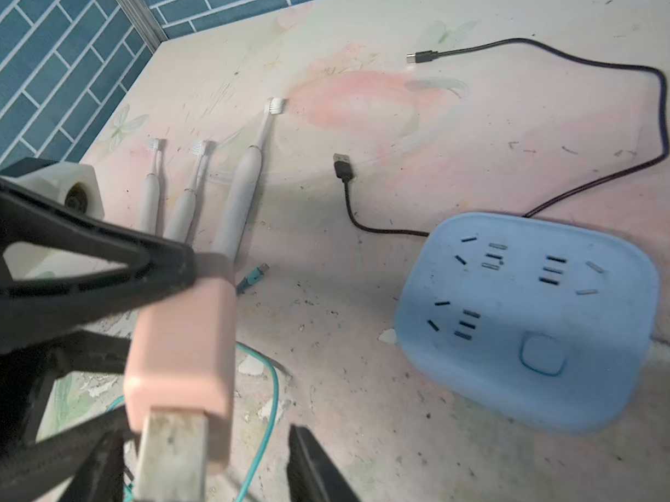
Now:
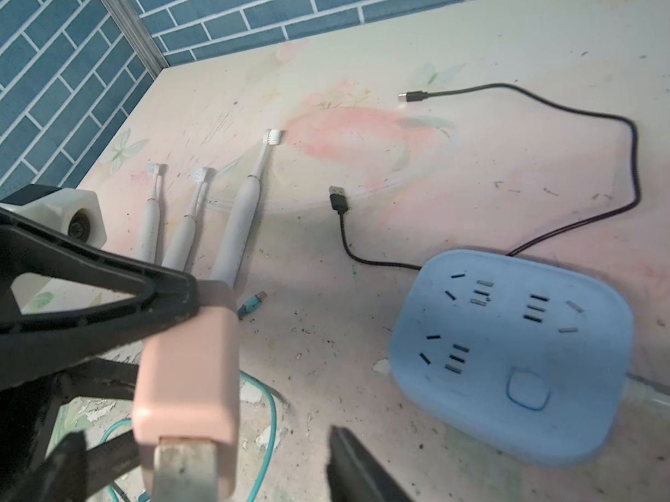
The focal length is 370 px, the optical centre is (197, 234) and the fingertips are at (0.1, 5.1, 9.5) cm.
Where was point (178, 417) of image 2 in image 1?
[170, 388]
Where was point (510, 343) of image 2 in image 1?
[524, 307]
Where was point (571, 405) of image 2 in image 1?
[588, 370]
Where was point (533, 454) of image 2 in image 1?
[546, 421]
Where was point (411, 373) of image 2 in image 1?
[418, 341]
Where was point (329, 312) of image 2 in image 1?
[333, 282]
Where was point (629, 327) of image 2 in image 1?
[654, 288]
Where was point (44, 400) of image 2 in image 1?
[38, 373]
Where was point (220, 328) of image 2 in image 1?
[216, 299]
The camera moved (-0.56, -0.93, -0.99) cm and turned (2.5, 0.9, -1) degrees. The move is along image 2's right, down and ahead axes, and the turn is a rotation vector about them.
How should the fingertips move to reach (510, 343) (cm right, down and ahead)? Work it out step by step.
Match in image 1: (524, 307)
Lens distortion: small, but non-square pixels can throw off triangulation
Depth ≈ 20.2 cm
Right of the camera ≈ 17.1 cm
Down from the camera ≈ 5.5 cm
From the fingertips = (right, down, depth) - fingertips = (17.1, 5.5, 20.2) - (0.1, 5.1, 9.5) = (17.0, 0.4, 10.7) cm
Between the fingers? no
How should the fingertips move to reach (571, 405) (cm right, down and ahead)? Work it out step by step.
Match in image 1: (588, 370)
Lens distortion: small, but non-square pixels can throw off triangulation
Depth ≈ 17.6 cm
Right of the camera ≈ 17.9 cm
Down from the camera ≈ 7.6 cm
From the fingertips = (right, down, depth) - fingertips = (17.9, 7.6, 17.6) - (0.1, 5.1, 9.5) = (17.8, 2.5, 8.1) cm
Between the fingers? no
